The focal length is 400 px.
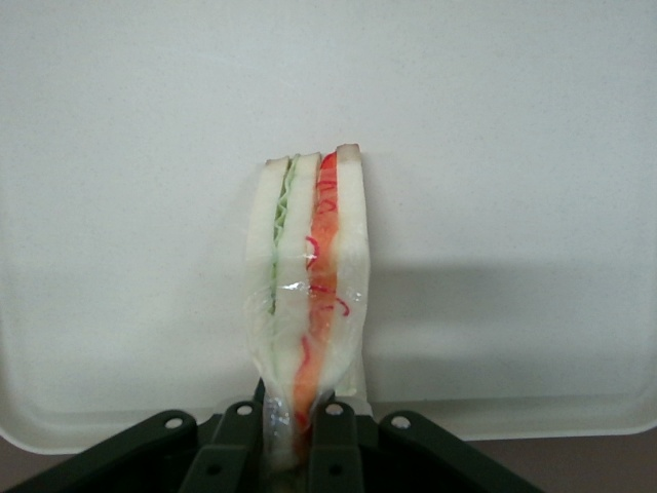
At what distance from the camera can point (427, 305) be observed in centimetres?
21.2

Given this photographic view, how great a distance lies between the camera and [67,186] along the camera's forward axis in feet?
0.671

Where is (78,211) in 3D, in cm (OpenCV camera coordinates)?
(-13.2, -2.1, 20.7)

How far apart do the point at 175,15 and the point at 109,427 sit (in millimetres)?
223

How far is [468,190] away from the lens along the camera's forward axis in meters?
0.203

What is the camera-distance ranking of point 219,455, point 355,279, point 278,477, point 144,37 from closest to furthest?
point 219,455
point 278,477
point 355,279
point 144,37

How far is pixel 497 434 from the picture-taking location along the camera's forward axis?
0.219 metres

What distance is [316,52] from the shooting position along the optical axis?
19.4 cm

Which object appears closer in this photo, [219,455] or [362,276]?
[219,455]

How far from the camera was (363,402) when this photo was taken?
0.140 meters

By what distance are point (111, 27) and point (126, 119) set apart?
44 millimetres

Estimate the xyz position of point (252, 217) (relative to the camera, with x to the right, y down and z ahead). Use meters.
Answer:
(-0.032, -0.014, 0.159)

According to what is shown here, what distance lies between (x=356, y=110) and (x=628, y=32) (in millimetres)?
135

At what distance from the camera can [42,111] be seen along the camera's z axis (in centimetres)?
19.9

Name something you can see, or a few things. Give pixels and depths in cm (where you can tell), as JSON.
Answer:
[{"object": "sandwich", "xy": [308, 276], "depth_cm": 13.7}, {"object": "cream tray", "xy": [512, 154]}]

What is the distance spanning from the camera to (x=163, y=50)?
19.4cm

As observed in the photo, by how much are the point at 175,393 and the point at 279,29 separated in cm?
20.0

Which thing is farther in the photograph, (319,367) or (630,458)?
(630,458)
